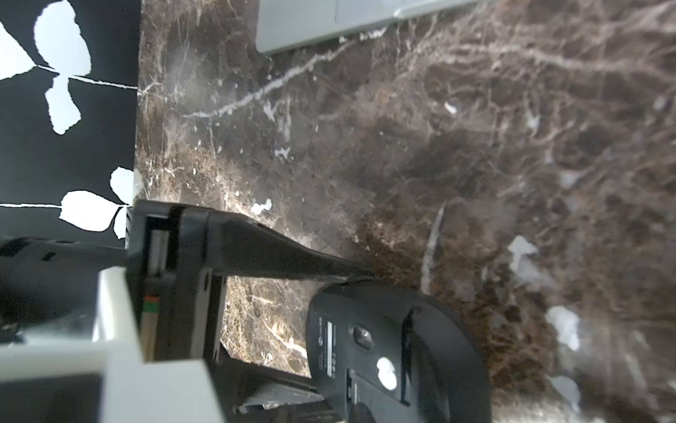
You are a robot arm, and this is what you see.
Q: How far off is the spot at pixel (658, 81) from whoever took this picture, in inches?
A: 3.7in
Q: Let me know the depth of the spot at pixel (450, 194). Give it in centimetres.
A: 13.6cm
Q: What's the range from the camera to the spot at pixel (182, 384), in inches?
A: 2.5in
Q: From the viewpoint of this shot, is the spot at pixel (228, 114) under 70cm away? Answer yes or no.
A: yes
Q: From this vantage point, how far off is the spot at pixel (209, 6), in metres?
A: 0.322m
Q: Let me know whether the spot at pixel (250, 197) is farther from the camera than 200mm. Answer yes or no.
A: yes
